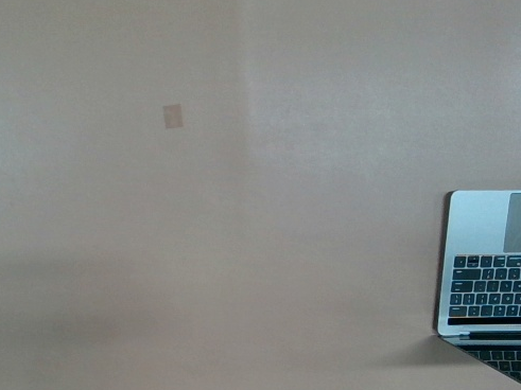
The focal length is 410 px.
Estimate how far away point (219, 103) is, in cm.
54.2
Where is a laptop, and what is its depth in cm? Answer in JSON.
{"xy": [487, 314], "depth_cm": 59.2}
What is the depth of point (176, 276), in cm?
58.3
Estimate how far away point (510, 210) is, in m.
0.566
